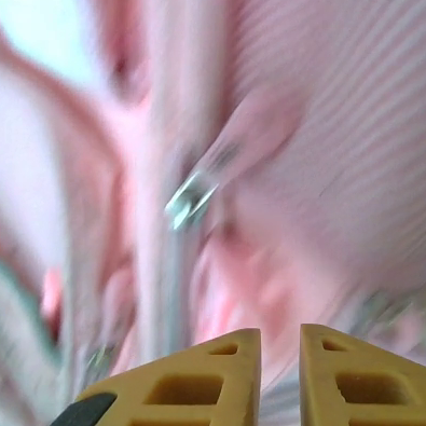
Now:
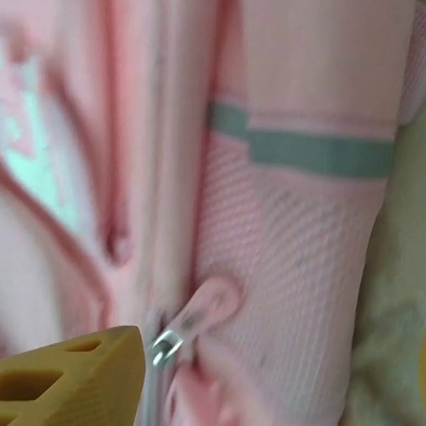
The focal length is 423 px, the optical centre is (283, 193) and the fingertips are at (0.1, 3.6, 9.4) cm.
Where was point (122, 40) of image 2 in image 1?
out of view
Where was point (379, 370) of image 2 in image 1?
out of view
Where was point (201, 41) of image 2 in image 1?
out of view
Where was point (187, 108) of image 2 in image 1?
out of view
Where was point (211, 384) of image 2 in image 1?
[254, 251]
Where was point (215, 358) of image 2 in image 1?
[259, 215]
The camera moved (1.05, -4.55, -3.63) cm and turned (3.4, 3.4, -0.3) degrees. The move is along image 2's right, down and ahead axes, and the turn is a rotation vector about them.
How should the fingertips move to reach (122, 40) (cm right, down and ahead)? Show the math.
In image 1: out of view, so can't triangulate
Depth by eye: about 13.2 cm
Right of the camera = (x - centre x) * depth / focal length = (122 - 283) * 13.2 / 423 = -5.0 cm
Down from the camera = (y - centre y) * depth / focal length = (40 - 193) * 13.2 / 423 = -4.8 cm
Offset = (right, down, depth) - fingertips = (-5.0, -4.8, 13.2) - (0.1, 3.6, 9.4) = (-5.1, -8.4, 3.8) cm
Would closing now pinch that exact spot? no
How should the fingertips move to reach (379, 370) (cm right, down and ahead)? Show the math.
In image 1: out of view, so can't triangulate
Depth by eye: about 13.7 cm
Right of the camera = (x - centre x) * depth / focal length = (379 - 283) * 13.7 / 423 = 3.1 cm
Down from the camera = (y - centre y) * depth / focal length = (370 - 193) * 13.7 / 423 = 5.7 cm
Offset = (right, down, depth) - fingertips = (3.1, 5.7, 13.7) - (0.1, 3.6, 9.4) = (3.0, 2.1, 4.3) cm
Would closing now pinch that exact spot? no
